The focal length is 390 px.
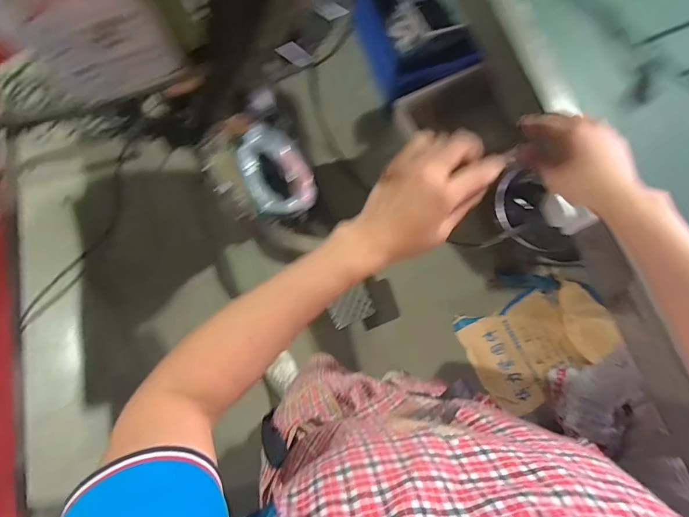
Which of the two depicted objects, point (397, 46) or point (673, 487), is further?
point (397, 46)

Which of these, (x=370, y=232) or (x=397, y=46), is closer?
(x=370, y=232)

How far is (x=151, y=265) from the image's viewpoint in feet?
4.72

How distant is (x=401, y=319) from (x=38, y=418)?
3.952 ft

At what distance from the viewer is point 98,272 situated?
1357 millimetres

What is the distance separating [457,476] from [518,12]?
82.5 cm

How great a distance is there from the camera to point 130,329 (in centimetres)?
136.7

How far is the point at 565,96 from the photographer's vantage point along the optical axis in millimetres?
703

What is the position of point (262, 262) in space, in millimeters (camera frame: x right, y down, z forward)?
(-287, 13, 1374)

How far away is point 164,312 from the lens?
4.680 ft

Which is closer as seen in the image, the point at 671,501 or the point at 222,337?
the point at 222,337

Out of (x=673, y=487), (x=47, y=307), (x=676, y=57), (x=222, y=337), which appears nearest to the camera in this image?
(x=222, y=337)

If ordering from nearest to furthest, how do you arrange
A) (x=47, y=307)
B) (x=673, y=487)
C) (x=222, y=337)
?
1. (x=222, y=337)
2. (x=673, y=487)
3. (x=47, y=307)

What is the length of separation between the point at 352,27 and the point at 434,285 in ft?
3.60

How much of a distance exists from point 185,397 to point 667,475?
1.37 metres

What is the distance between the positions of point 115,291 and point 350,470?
4.585ft

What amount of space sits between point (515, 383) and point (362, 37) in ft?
4.74

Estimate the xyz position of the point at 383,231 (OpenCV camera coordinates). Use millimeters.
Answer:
(34, -24, 345)

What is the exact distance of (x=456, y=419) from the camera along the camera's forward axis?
32.2cm

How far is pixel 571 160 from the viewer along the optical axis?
1.311ft

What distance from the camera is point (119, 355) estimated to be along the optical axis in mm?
1325

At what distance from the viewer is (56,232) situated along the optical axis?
4.690ft

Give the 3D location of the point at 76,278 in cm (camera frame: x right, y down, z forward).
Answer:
(-100.9, 7.5, 148.0)
